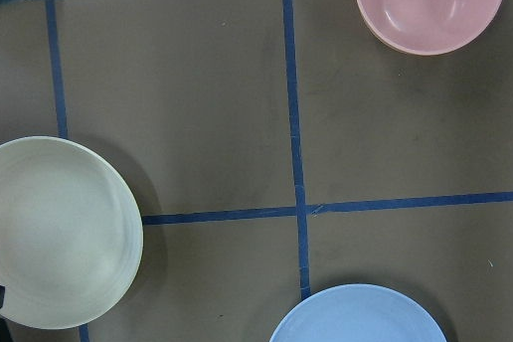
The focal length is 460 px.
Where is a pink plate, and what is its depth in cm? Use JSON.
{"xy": [422, 17], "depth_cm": 46.5}
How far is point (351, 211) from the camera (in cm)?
49.4
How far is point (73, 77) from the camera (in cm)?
48.3
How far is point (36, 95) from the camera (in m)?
0.49
